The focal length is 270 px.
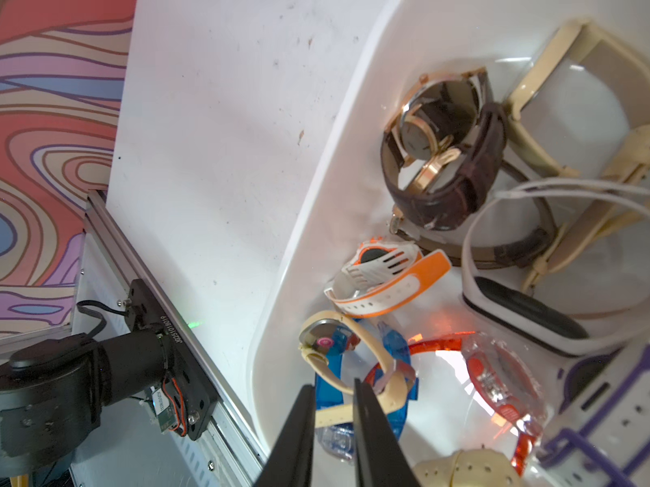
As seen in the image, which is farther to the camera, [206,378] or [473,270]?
[206,378]

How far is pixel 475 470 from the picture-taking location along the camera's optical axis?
4.32 inches

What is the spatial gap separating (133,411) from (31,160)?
0.360 metres

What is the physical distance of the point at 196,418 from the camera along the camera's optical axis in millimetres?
296

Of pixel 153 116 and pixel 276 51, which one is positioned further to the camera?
pixel 153 116

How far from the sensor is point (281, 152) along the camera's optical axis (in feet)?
0.734

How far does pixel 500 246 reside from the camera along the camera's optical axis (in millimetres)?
130

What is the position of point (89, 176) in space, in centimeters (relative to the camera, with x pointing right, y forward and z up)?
(-37.0, 45.2, 9.9)

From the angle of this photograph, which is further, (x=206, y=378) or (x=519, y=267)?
(x=206, y=378)

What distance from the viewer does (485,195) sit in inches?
3.74

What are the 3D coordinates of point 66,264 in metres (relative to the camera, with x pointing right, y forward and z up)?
(-0.449, 0.503, -0.034)

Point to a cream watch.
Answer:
(320,334)

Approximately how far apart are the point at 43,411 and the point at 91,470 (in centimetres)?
45.4

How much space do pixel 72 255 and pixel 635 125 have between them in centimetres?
69.4

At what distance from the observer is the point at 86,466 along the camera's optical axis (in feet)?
1.795

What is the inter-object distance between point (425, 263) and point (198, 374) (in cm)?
27.5

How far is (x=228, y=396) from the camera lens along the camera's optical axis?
0.922 ft

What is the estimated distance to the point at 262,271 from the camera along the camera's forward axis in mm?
244
